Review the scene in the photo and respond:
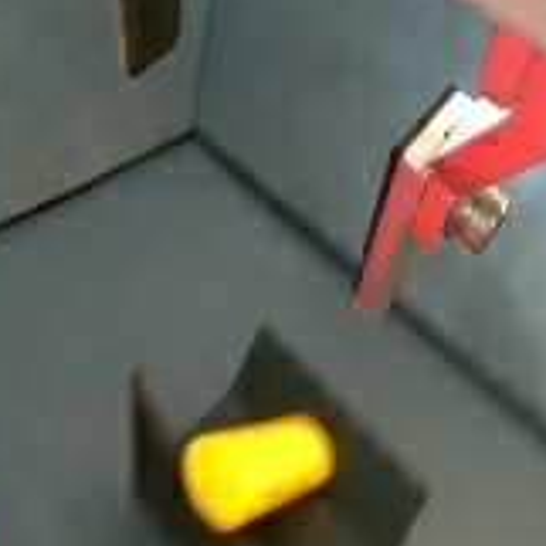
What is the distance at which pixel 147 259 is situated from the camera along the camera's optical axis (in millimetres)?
414

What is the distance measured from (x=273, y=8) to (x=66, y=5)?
0.636ft

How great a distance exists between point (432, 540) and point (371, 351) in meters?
0.11

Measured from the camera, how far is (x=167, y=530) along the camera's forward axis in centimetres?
27.8

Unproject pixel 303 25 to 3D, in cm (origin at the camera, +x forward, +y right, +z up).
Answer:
(49.7, 2.8, 17.3)

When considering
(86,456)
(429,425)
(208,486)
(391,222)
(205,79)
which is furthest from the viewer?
(205,79)

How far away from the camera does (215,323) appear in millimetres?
385

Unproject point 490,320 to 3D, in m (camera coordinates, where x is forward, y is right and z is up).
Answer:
(0.394, 0.153, -0.025)

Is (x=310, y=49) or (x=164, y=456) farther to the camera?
(x=310, y=49)

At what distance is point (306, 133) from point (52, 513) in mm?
312

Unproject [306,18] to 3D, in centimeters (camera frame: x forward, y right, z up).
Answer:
(49.7, 3.1, 17.8)

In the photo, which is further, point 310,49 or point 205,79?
point 205,79

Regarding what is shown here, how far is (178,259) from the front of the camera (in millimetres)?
420

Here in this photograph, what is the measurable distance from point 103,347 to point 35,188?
0.14 metres

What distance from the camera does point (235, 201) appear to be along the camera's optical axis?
47.9 centimetres

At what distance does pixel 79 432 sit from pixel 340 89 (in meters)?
0.31

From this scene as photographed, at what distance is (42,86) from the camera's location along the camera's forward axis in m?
0.42

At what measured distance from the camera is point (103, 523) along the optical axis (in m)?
0.28

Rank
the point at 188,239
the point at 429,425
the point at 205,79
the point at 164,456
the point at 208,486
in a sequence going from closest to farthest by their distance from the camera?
the point at 208,486 → the point at 164,456 → the point at 429,425 → the point at 188,239 → the point at 205,79

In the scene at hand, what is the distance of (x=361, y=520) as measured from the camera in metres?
0.30

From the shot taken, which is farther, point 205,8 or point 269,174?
point 205,8

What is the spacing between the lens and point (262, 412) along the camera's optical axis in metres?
0.33

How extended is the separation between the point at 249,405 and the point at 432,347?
0.15 m
